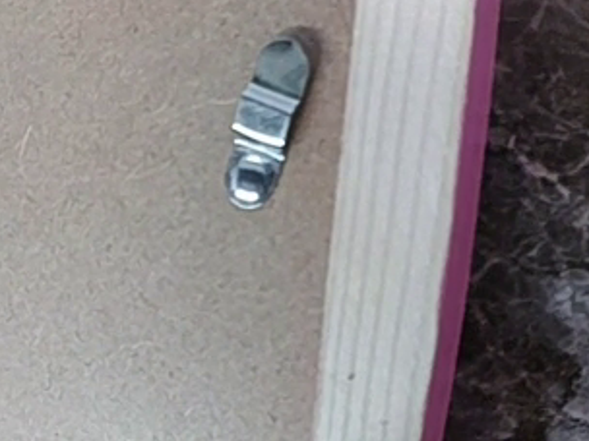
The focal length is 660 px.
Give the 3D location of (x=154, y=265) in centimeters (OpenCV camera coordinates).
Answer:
(-2.2, 0.7, 10.4)

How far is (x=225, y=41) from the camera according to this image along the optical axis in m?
0.097

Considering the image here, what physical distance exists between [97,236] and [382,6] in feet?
0.193

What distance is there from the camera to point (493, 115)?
0.292ft

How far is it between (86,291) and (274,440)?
40mm

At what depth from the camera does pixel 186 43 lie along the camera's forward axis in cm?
9.9

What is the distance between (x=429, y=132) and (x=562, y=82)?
2.2 centimetres

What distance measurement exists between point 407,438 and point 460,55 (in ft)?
0.161

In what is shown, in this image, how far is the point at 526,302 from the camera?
9.0 centimetres

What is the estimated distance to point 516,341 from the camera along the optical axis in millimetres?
91

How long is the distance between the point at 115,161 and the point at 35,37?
2.9cm

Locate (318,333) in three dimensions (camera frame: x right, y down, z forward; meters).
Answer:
(0.003, 0.016, 0.095)

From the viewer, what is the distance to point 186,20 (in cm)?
9.9

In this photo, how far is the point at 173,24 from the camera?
100mm

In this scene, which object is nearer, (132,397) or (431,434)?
(431,434)

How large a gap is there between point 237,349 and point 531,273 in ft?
0.148

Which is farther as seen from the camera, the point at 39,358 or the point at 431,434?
the point at 39,358

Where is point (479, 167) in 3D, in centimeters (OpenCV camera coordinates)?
(2.5, -0.7, 8.8)

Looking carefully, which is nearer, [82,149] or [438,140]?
[438,140]

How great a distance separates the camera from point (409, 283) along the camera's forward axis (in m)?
0.082

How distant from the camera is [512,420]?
9.2cm
